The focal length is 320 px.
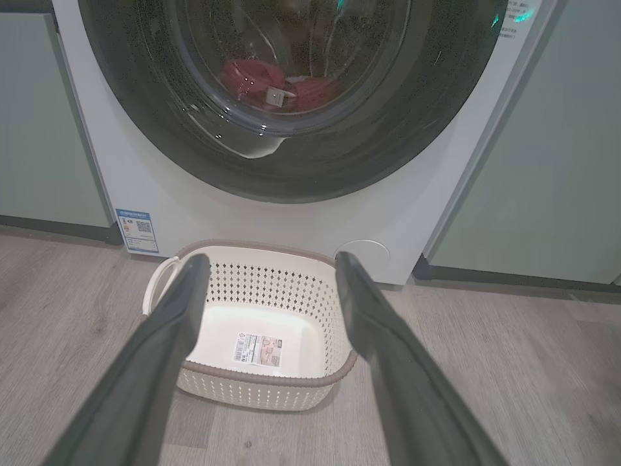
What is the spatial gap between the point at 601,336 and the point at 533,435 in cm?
35.6

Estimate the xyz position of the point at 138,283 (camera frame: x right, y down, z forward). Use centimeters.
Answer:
(-37.3, 11.0, 65.7)

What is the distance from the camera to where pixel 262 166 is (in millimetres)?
498

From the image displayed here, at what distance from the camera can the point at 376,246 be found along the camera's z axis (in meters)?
0.64

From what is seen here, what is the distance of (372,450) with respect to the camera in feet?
1.56

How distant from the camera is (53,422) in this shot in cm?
42.9

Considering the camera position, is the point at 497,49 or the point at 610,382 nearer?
the point at 497,49

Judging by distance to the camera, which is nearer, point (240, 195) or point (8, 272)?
point (240, 195)

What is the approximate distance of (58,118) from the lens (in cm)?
49.6

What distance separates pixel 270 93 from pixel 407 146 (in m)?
0.25

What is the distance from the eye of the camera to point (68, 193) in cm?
59.0

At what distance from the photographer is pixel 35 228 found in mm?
669

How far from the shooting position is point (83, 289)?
62.6 centimetres

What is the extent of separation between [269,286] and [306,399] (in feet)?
0.76

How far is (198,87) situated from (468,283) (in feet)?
2.40

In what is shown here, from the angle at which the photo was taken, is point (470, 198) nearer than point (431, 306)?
Yes

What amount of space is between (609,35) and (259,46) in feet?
1.58

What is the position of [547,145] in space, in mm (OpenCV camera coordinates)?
(370, -136, 525)

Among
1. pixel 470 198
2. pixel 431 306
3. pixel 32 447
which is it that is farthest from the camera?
pixel 431 306

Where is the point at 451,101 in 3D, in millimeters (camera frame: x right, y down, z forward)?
(179, -167, 426)

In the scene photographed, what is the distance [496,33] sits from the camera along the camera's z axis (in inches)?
14.89

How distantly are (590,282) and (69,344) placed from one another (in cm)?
108.4

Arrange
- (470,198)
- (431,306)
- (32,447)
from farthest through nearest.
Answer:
1. (431,306)
2. (470,198)
3. (32,447)
